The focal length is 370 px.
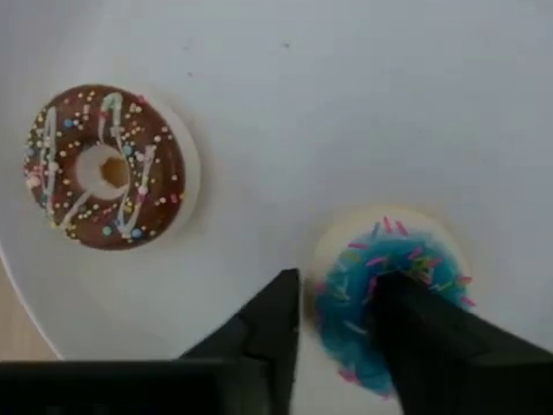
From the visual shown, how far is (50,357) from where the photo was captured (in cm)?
14.1

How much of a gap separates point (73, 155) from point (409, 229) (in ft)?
0.307

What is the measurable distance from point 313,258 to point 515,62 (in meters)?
0.078

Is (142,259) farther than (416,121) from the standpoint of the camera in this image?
Yes

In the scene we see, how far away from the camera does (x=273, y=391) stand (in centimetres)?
6.3

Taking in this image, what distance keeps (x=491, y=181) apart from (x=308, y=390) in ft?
0.282

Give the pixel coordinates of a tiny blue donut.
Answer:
[347,302]

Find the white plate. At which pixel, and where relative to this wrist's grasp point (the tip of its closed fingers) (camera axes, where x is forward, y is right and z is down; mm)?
(411,104), offset (-6, 21, -49)

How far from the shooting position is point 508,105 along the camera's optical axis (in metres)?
0.099

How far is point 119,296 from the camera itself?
12.6 centimetres

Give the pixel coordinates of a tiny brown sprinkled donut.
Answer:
[101, 165]

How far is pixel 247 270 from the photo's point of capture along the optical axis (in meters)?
0.120

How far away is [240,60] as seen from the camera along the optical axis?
10.9cm

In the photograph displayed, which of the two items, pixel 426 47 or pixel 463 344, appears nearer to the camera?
pixel 463 344

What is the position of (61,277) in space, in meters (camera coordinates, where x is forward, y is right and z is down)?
(0.124, -0.069, 0.023)

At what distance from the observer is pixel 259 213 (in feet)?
0.382

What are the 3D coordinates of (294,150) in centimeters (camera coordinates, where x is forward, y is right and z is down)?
(11.2, 0.6, -1.7)

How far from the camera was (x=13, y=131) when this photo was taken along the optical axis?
0.112m

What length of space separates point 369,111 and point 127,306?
3.90 inches
